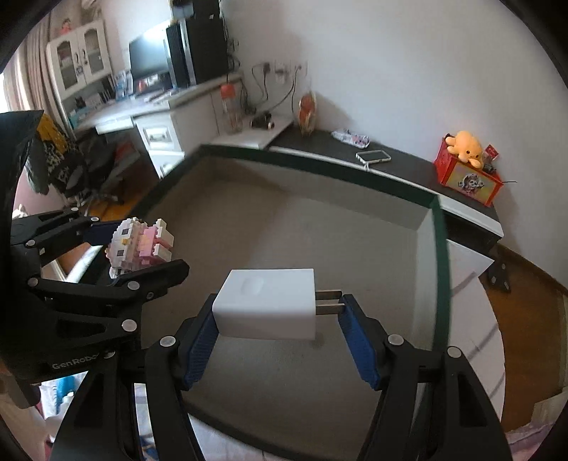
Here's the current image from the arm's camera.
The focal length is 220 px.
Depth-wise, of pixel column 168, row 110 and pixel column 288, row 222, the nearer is pixel column 288, row 222.
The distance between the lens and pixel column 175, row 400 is 0.045 m.
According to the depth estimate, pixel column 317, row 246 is 0.203 m from the camera.
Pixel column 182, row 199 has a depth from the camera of 0.233 m.
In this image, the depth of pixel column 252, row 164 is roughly 0.236 m.
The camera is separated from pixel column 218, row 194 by 0.252 m.
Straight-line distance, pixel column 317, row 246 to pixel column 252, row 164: 0.118 m.
